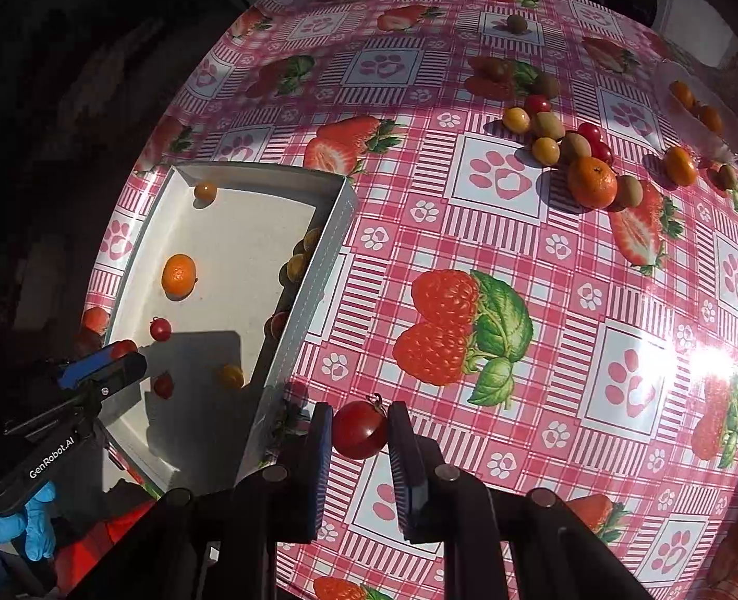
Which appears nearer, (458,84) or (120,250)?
(458,84)

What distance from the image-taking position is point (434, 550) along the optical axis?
0.169 metres

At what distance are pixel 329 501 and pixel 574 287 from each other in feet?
0.752

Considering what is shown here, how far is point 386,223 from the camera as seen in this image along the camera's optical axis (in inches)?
9.05

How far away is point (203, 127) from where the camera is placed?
0.318 meters

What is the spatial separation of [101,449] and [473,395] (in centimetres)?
44.3

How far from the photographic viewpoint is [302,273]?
21.6cm

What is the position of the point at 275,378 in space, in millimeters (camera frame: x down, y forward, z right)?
(50, 199, -62)

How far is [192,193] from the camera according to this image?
296 mm

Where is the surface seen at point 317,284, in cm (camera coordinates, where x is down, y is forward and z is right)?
(-1.1, 21.5, -3.5)

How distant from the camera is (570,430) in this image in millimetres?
167

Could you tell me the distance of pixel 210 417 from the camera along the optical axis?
231mm

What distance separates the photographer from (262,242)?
0.253 metres

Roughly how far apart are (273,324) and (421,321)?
101 mm

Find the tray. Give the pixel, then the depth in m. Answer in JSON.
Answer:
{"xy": [313, 284], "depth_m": 0.209}

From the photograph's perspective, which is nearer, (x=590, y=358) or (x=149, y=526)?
(x=149, y=526)

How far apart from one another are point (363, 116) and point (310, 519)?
0.296 metres

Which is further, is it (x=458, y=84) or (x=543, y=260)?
(x=458, y=84)
